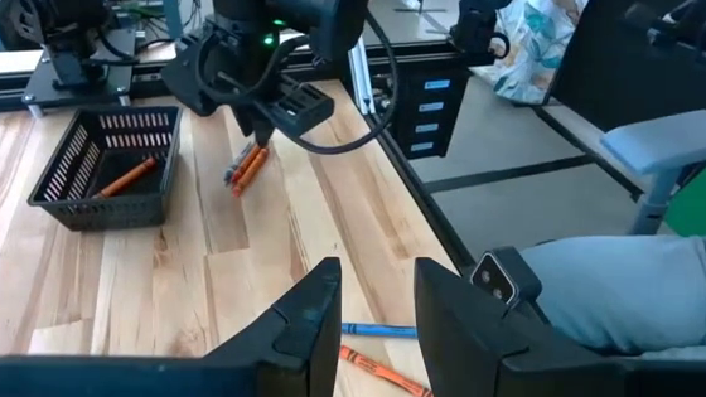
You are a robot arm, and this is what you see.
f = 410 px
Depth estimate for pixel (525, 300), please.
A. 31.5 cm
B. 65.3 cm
A

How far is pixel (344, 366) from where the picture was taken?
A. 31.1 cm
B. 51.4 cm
A

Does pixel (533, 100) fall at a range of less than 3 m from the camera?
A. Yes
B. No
A

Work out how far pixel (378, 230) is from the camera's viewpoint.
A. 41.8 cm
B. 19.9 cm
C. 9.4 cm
A

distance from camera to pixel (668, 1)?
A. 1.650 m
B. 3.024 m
A

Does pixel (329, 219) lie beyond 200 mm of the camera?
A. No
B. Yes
B

